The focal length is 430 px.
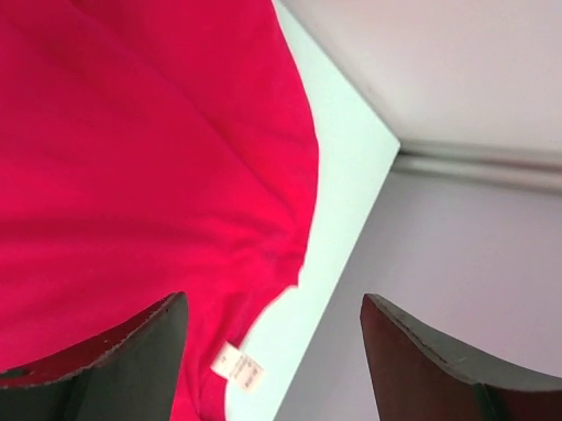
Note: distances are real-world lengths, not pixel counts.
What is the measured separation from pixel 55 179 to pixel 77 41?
0.263ft

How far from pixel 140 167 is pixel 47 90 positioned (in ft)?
0.23

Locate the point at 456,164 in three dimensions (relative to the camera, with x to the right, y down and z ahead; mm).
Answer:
(170, -45, 419)

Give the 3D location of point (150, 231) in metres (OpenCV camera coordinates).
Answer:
(-0.091, 0.015, 0.296)

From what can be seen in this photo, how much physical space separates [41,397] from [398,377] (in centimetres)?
7.6

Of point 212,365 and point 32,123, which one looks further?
point 212,365

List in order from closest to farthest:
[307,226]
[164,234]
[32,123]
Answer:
[32,123] → [164,234] → [307,226]

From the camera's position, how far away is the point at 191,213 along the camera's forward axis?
1.027 ft

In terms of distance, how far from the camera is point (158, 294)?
0.31m

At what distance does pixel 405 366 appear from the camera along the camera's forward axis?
0.313 ft

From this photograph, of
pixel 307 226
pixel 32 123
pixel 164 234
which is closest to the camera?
pixel 32 123

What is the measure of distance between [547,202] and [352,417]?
0.849 ft

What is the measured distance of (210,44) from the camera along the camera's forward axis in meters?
0.29

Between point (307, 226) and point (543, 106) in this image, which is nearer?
point (543, 106)

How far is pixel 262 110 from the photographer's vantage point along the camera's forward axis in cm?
33.3

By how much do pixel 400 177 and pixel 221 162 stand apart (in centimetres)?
22.4

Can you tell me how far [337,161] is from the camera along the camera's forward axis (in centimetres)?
40.1

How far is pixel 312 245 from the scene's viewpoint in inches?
15.91

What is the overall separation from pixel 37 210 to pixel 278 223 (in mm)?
183

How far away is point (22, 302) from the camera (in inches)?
9.98

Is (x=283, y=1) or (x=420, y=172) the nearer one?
(x=283, y=1)

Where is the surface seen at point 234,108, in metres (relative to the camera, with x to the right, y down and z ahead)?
(-0.034, -0.075, 0.318)

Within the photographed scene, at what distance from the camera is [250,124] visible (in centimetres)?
32.9
